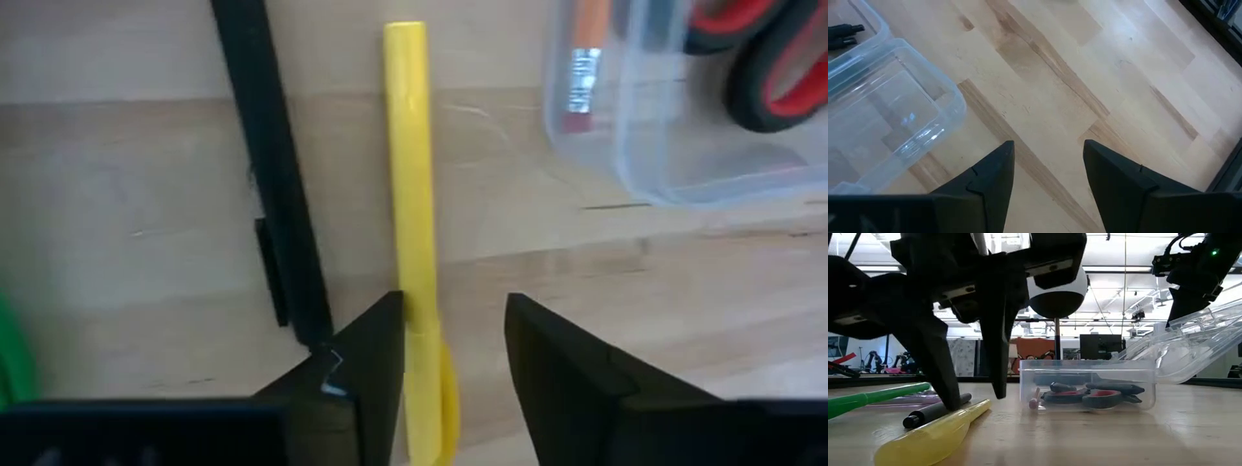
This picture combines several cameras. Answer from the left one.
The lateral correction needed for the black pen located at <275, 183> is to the left.
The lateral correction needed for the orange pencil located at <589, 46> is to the right.
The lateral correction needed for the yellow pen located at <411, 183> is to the left.
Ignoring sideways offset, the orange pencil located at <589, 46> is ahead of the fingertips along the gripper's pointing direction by 2.3 cm.
